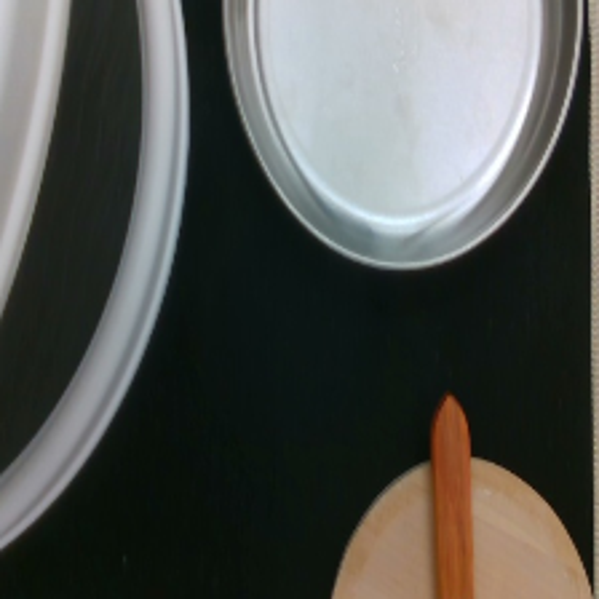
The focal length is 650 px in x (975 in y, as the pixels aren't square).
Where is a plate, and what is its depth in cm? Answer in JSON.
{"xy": [402, 121], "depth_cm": 31.7}
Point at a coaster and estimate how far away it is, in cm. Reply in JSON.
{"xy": [522, 544], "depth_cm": 31.3}
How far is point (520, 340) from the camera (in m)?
0.316
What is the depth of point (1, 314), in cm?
31.0
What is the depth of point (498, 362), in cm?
31.6
